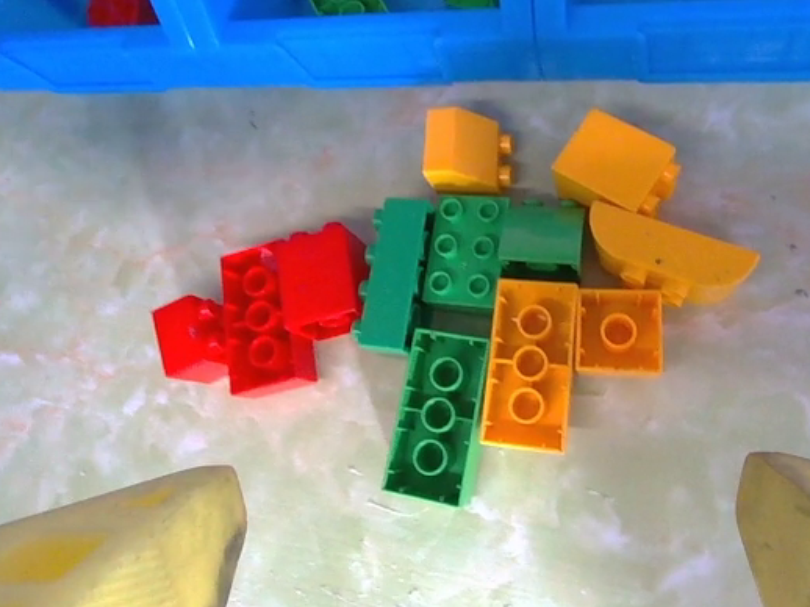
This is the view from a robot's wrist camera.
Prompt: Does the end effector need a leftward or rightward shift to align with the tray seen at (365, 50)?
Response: left

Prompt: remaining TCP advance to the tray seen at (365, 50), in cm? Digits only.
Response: 20.6

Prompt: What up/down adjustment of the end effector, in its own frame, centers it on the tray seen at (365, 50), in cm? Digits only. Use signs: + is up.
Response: 4.1

